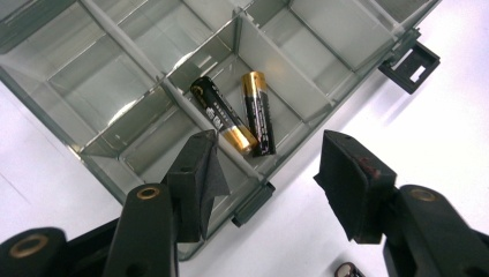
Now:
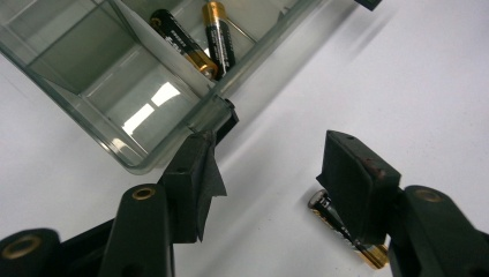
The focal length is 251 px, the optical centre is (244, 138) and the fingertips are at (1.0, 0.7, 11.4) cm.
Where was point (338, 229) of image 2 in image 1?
out of view
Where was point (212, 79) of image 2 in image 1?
[251, 154]
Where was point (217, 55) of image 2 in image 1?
[256, 128]
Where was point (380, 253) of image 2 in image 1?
out of view
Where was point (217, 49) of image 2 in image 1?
[257, 121]
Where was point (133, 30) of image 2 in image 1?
[174, 97]
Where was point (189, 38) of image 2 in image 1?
[231, 111]
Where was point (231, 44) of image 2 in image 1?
[270, 115]
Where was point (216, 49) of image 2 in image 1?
[256, 121]
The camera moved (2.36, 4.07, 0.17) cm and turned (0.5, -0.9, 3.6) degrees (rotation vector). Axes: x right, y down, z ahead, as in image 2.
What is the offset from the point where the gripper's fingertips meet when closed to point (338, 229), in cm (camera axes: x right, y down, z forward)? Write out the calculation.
In image 1: out of view, so can't triangulate
Depth ~ 13.2 cm
Right of the camera = (x - centre x) * depth / focal length = (338 - 244) * 13.2 / 251 = 4.9 cm
Down from the camera = (y - centre y) * depth / focal length = (229 - 138) * 13.2 / 251 = 4.8 cm
Offset = (right, down, depth) - fingertips = (4.9, 4.8, 13.2) - (1.0, 0.7, 11.4) = (3.9, 4.1, 1.8) cm
Between the fingers? no
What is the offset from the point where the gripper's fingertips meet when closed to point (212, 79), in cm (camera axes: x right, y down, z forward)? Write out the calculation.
In image 1: (251, 154)
Lens distortion: small
With the camera's turn undone = (251, 154) rotated by (-0.5, 0.9, -3.6) degrees = (256, 156)
Shift in y = 156 - 79 = 77 px
Pixels from centre = 156 - 138 = 18 px
Depth = (focal length * move down - pixels from centre * move ahead) / shift = (251 * 4.07 - 18 * 0.17) / 77 = (1021.57 - 3.06) / 77 = 1018.51 / 77 = 13.2 cm
Right of the camera = (x - centre x) * depth / focal length = (212 - 244) * 13.2 / 251 = -1.7 cm
Down from the camera = (y - centre y) * depth / focal length = (79 - 138) * 13.2 / 251 = -3.1 cm
Offset = (right, down, depth) - fingertips = (-1.7, -3.1, 13.2) - (1.0, 0.7, 11.4) = (-2.7, -3.8, 1.8) cm
Between the fingers? no
